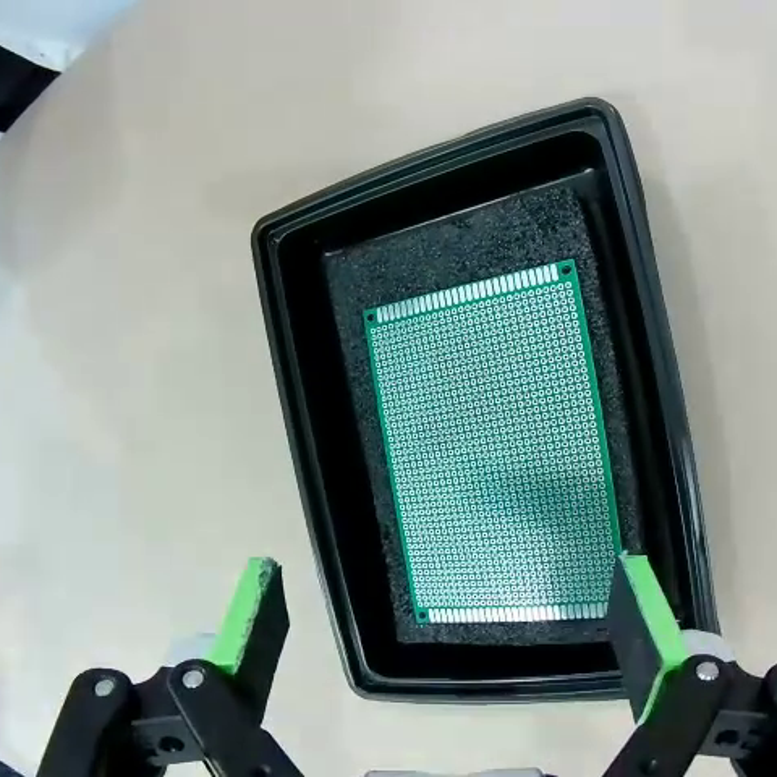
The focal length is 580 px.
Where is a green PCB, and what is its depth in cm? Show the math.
Pixel: (481, 365)
Edge pixels: (468, 286), (526, 621)
Size in the image = √((526 - 468)² + (621 - 286)²) = 340 px
Actual size ≈ 12.0 cm
Depth = focal length · actual size / size in the image = 580 · 12.0 / 340 = 20.5 cm
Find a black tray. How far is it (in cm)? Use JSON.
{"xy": [575, 144], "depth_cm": 16.8}
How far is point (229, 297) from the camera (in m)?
0.254
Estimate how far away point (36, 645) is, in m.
0.371
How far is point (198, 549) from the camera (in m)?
0.275
